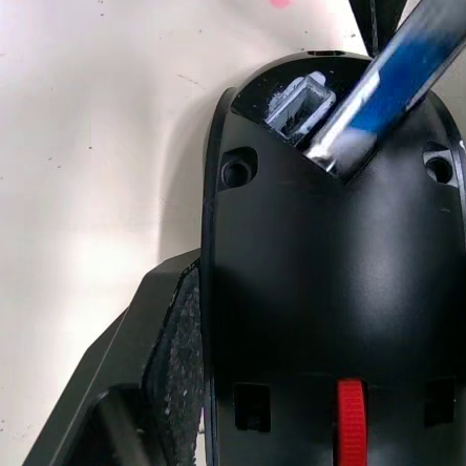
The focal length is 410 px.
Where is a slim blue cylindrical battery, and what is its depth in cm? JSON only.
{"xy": [447, 17], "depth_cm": 8.0}
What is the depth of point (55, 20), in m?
0.126
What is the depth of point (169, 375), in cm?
6.1
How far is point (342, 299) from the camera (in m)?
0.078
